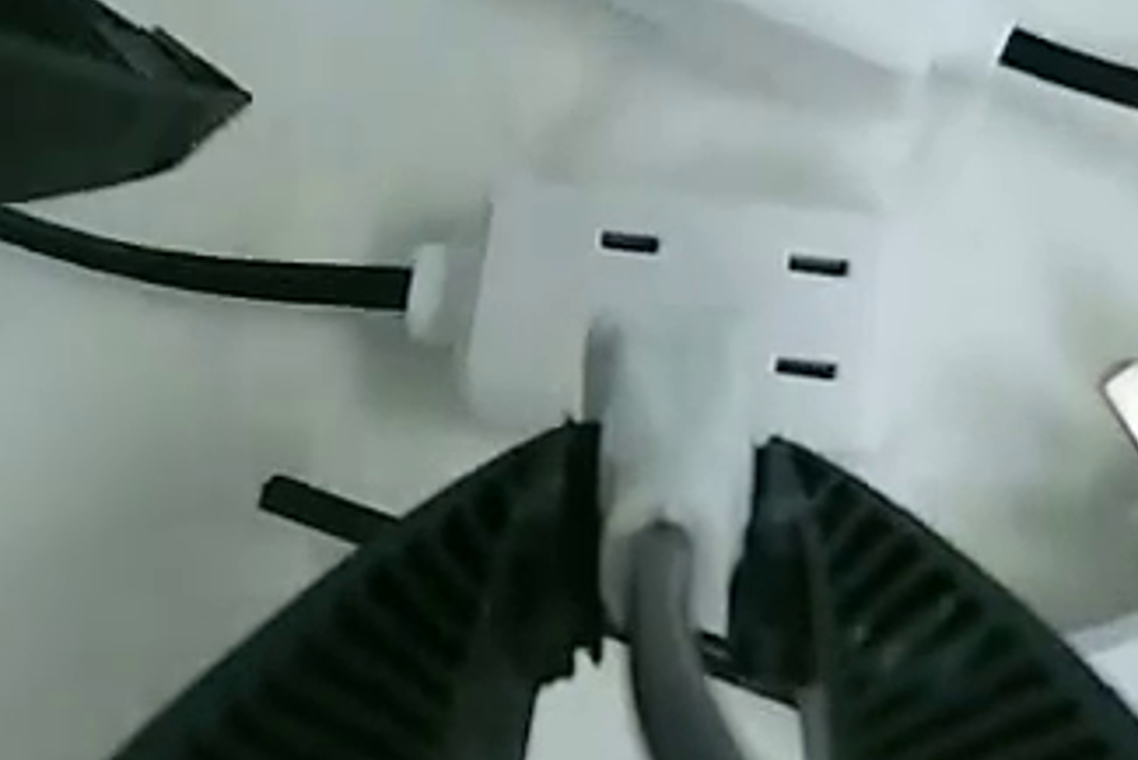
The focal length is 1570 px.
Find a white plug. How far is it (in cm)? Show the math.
Position in the image: (579, 257)
Opposite edges: (415, 294), (879, 329)
Span in pixels = √((879 − 415)² + (329 − 294)²) = 465 px
True span ≈ 5.6 cm
Distance = focal length × true span / span in pixels = 1570 × 5.6 / 465 = 18.9 cm
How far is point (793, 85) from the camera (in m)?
0.204
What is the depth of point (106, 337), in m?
0.192
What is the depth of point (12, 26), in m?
0.131
